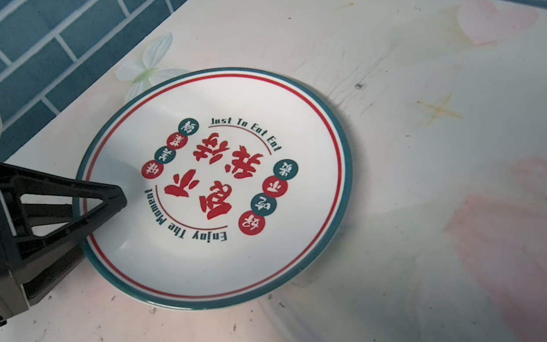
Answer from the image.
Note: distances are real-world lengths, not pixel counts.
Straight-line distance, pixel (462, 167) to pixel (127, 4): 42.4 cm.
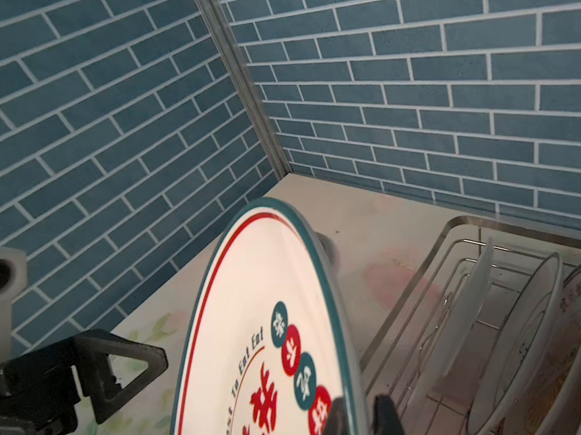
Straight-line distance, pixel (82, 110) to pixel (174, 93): 16.5 cm.
